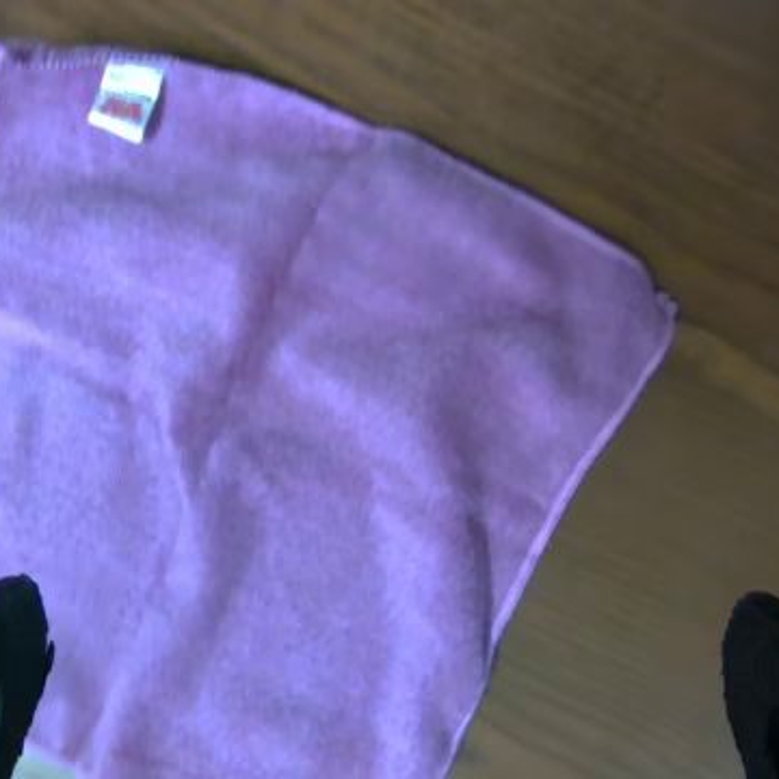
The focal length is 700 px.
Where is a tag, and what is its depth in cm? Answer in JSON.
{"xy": [130, 87], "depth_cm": 27.2}
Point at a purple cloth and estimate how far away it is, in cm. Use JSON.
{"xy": [265, 358], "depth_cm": 28.0}
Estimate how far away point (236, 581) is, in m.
0.29
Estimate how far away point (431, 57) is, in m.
0.28
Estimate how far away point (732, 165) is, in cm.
28.1
